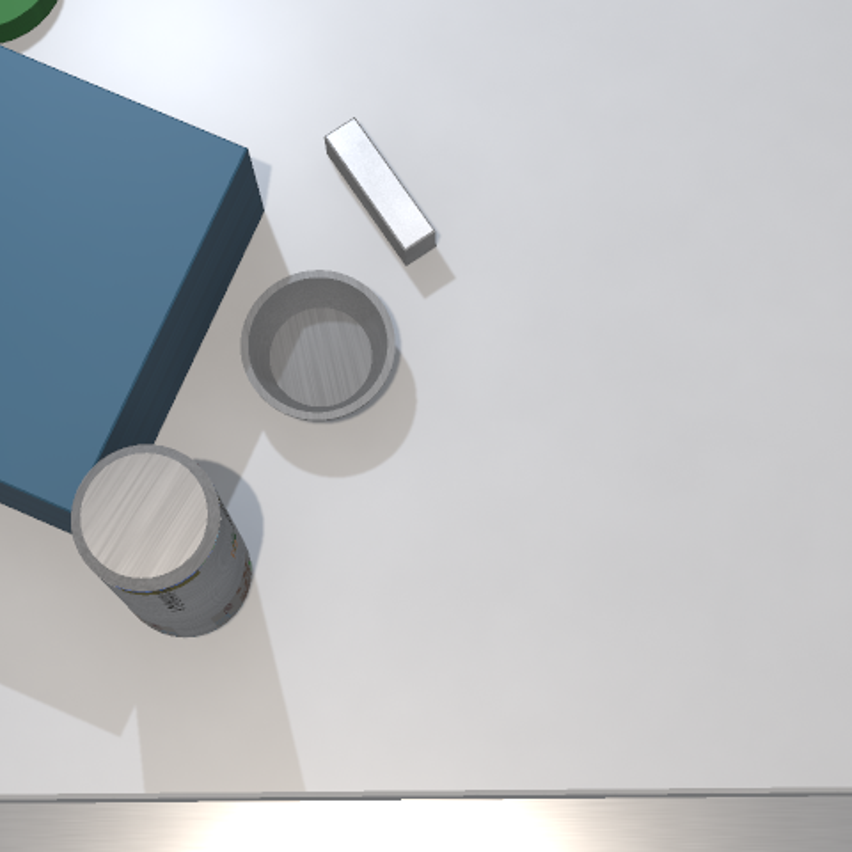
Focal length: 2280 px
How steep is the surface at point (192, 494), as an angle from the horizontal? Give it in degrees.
About 1 degree
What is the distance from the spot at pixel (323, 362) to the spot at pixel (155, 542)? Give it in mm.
About 171 mm
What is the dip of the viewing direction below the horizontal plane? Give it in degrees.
About 77 degrees
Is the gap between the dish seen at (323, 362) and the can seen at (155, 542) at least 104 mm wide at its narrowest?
No
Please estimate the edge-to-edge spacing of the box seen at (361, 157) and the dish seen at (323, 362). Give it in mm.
About 22 mm
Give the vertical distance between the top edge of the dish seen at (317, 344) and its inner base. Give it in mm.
About 20 mm
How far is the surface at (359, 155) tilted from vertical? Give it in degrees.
About 90 degrees
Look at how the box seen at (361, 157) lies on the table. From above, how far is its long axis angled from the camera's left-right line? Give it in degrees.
About 56 degrees
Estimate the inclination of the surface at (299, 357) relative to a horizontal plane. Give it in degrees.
About 0 degrees
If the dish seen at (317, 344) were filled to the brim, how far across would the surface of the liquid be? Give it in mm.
About 57 mm
